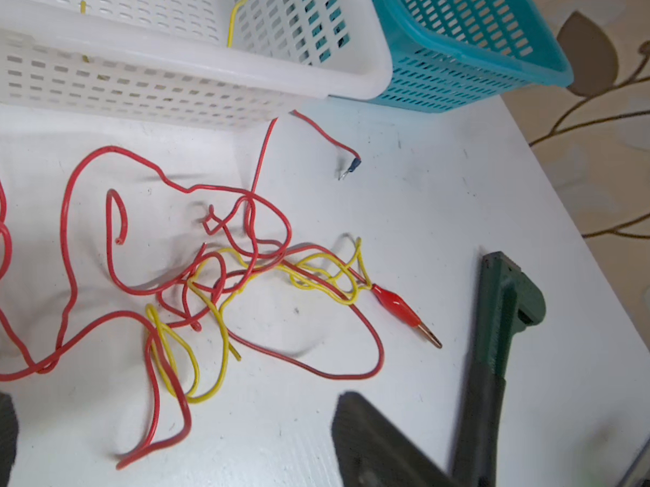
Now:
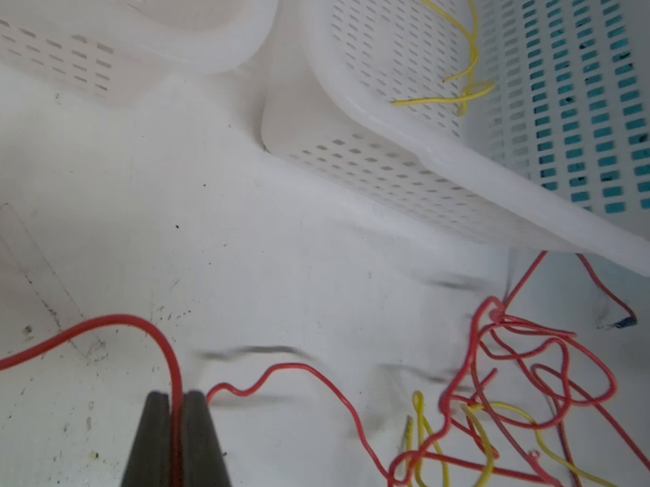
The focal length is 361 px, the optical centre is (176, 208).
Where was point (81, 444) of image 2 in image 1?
out of view
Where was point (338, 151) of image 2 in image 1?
[29, 70]
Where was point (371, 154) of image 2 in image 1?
[52, 62]
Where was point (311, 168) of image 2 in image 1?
[45, 103]
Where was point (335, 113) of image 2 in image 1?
out of view
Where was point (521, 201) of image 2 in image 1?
[169, 56]
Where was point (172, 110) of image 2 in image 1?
out of view
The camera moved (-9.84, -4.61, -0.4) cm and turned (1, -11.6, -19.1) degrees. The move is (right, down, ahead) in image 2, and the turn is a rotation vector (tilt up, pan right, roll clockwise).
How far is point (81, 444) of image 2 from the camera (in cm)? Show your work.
In image 1: out of view, so can't triangulate
Estimated depth ≈ 17.0 cm
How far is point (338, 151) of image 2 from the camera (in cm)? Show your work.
In image 1: (29, 70)
Lens distortion: small, but non-square pixels can throw off triangulation
Estimated depth ≈ 19.3 cm
